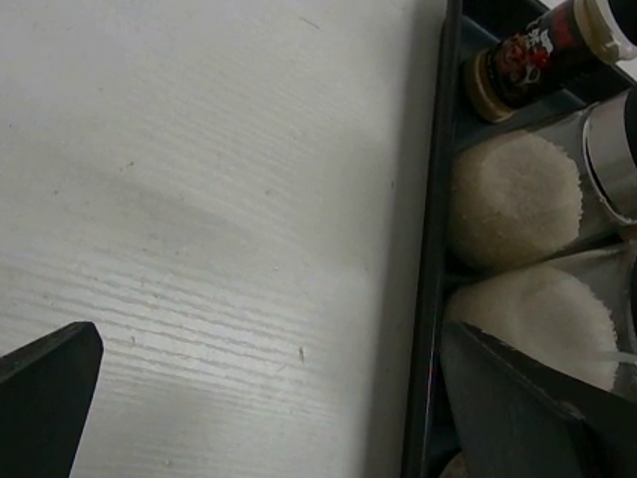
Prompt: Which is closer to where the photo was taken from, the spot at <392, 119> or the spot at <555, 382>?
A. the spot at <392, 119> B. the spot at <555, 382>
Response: B.

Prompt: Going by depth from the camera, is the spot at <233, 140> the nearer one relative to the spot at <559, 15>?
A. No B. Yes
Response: B.

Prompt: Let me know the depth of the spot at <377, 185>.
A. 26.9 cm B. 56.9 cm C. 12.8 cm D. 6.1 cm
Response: A.

